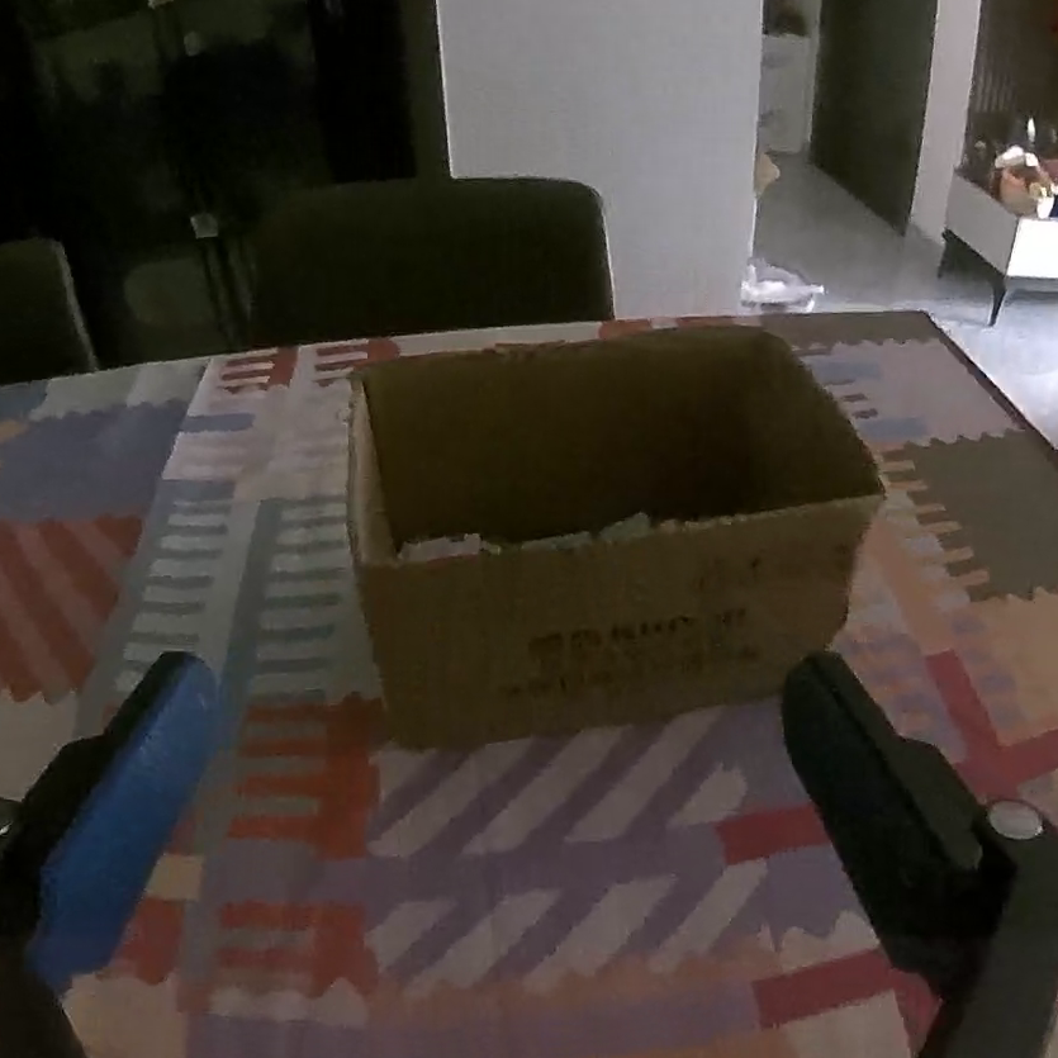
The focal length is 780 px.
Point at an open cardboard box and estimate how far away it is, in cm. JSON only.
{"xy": [611, 591], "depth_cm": 31.7}
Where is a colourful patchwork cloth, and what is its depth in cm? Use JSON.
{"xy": [3, 603], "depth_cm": 47.7}
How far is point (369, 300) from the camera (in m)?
0.777
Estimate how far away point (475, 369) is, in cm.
41.0
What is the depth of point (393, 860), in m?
0.340
